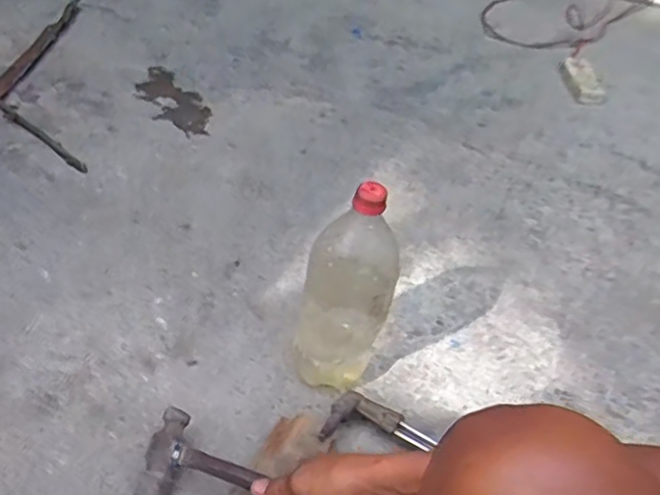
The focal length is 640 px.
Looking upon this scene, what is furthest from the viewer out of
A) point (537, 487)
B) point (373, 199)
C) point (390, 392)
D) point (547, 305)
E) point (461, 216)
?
point (461, 216)

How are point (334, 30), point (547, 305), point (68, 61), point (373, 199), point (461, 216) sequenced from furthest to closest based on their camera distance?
1. point (334, 30)
2. point (68, 61)
3. point (461, 216)
4. point (547, 305)
5. point (373, 199)

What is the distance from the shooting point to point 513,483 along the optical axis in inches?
12.74

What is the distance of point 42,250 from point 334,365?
1.542 feet

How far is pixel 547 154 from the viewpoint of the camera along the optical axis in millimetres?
1244

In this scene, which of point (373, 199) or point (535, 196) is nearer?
point (373, 199)

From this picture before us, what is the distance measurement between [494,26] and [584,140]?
0.406 m

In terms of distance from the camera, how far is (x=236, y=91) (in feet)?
4.097

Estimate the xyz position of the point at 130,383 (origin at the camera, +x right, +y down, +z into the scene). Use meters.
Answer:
(-0.253, 0.171, 0.769)

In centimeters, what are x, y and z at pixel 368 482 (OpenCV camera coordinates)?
(3.2, 19.5, 52.2)

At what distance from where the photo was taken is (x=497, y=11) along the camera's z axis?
1572 millimetres

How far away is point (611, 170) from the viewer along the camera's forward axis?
1.212m

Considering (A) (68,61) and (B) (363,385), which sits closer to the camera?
(B) (363,385)

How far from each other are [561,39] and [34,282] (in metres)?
1.215

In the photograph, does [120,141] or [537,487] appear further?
[120,141]

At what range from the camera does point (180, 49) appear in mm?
1325

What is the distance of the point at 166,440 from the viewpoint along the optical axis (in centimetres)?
66.9

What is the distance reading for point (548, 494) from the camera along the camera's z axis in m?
0.321

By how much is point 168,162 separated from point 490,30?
0.817 metres

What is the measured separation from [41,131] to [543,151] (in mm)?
890

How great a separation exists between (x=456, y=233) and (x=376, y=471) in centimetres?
58.1

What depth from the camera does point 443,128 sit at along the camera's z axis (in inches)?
49.30

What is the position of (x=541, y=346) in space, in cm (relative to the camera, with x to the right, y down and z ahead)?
(27.8, 13.7, 90.9)
